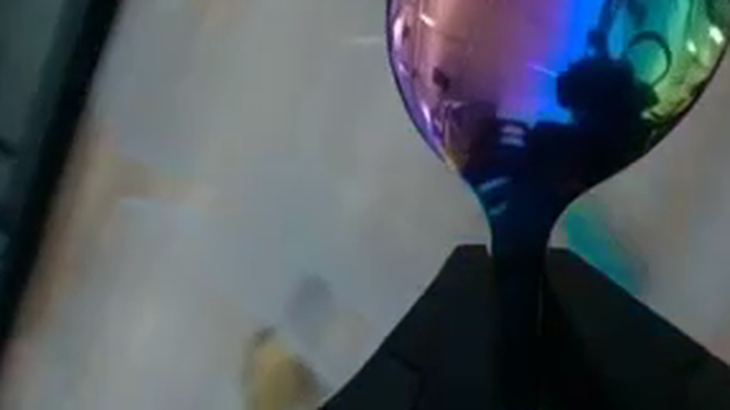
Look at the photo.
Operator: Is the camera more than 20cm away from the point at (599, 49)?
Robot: No.
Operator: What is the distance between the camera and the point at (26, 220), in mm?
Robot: 440
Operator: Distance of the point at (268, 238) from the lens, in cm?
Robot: 33.8
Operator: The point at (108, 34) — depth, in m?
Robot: 0.425
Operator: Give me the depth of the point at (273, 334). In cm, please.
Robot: 33.2
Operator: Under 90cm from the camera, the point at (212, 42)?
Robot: Yes.
